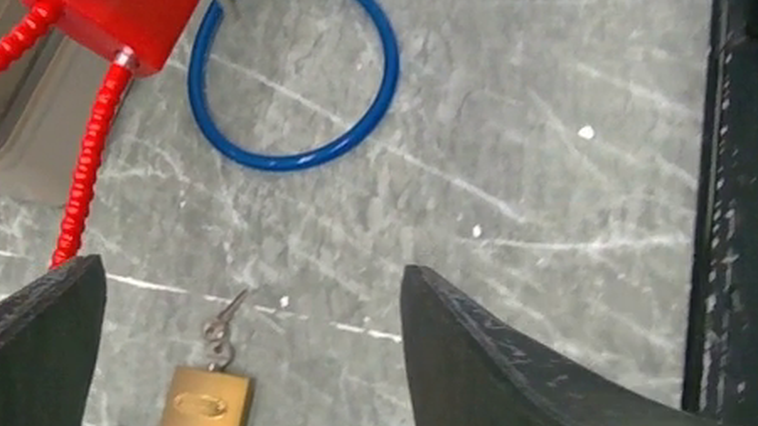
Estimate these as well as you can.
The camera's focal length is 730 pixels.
### To drop the lock out of the shot soonest, which way should the camera pan, right or left?
right

### Pushing the lock leftward: does that bring it nearer the image centre?
no

